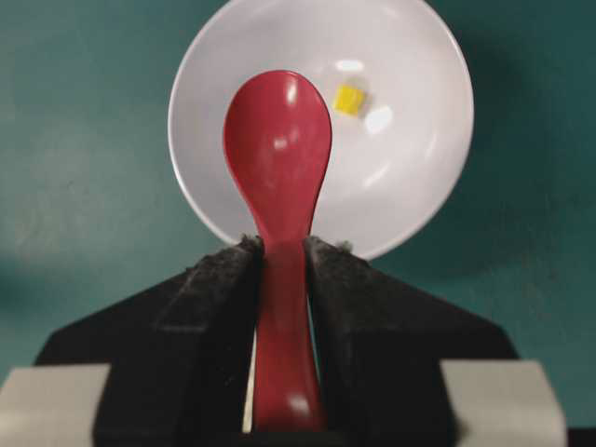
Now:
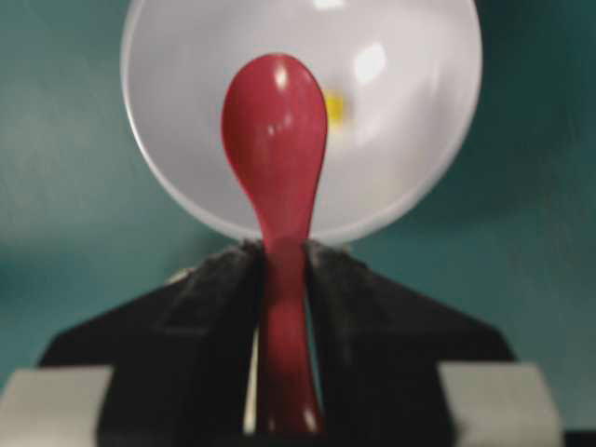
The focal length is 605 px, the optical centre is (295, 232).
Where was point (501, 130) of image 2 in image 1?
[487, 190]
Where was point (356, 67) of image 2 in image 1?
[366, 123]
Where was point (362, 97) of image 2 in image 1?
[370, 148]
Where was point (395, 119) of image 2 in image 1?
[396, 168]
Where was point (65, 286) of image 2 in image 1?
[74, 295]
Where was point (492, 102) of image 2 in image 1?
[480, 166]
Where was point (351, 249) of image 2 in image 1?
hidden
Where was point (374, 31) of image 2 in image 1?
[385, 94]
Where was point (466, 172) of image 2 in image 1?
[454, 224]
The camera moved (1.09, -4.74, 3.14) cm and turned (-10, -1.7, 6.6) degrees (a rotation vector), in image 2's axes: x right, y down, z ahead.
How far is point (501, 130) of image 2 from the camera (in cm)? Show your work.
In image 1: (487, 190)
Lens distortion: small
Without the rotation = (487, 190) rotated by (10, 1.7, -6.6) degrees = (501, 57)
Disparity in y = 57 - 130 = -73 px
Pixels from centre = 57 - 232 = -175 px
Depth = (focal length × move down - pixels from centre × move ahead) / disparity = (605 × (-4.74) - (-175) × 3.14) / (-73) = (-2867.7 - (-549.5)) / (-73) = -2318.2 / (-73) = 31.8 cm
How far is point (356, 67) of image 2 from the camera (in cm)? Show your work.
In image 1: (366, 123)
Lens distortion: small
Without the rotation = (366, 123) rotated by (10, 1.7, -6.6) degrees = (368, 0)
Disparity in y = 0 - 67 = -67 px
Pixels from centre = 0 - 232 = -232 px
Depth = (focal length × move down - pixels from centre × move ahead) / disparity = (605 × (-4.74) - (-232) × 3.14) / (-67) = (-2867.7 - (-728.48)) / (-67) = -2139.22 / (-67) = 31.9 cm
